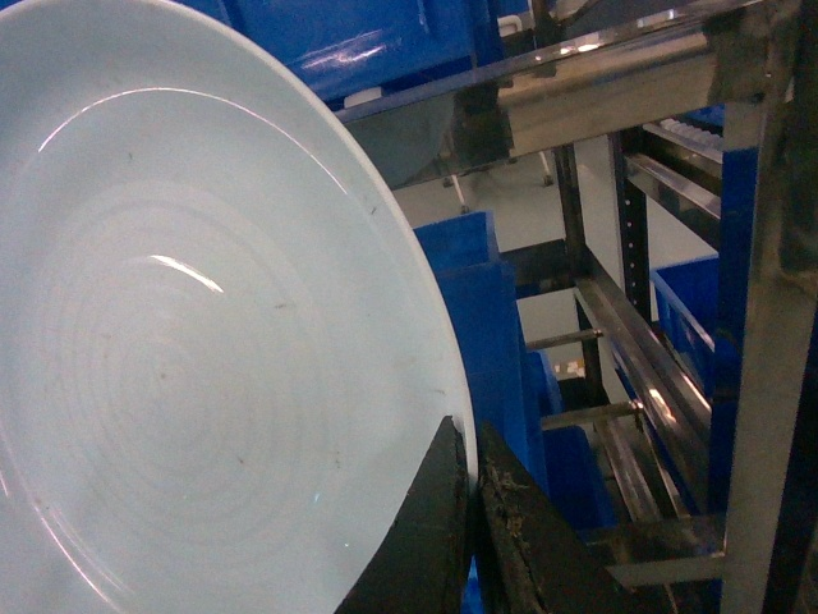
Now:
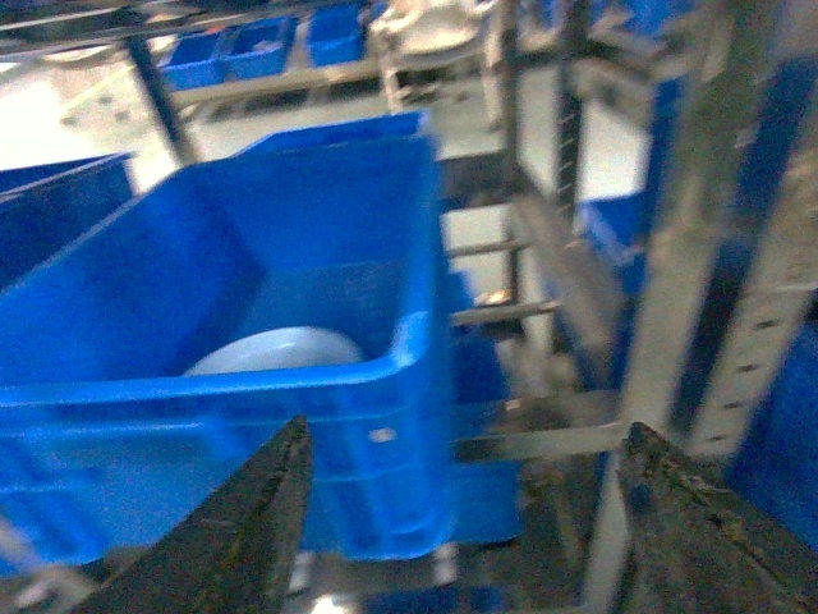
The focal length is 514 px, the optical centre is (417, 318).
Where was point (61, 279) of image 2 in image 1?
hidden
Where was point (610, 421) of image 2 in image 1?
[714, 550]
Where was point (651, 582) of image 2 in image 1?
on the gripper
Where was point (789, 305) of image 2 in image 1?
out of view
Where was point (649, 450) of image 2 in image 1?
on the gripper
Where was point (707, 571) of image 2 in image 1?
on the gripper
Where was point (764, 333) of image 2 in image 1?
out of view
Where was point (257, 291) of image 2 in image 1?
hidden
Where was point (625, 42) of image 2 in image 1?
[676, 136]
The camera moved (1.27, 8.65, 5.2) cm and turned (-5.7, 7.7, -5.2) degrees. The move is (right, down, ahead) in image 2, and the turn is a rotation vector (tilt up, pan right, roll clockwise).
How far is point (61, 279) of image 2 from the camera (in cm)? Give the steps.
Same point in image 1: hidden, so can't triangulate
Depth ≈ 43.5 cm
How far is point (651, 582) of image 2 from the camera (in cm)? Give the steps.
Same point in image 1: it moves with the camera, so can't triangulate
Depth ≈ 8.6 cm
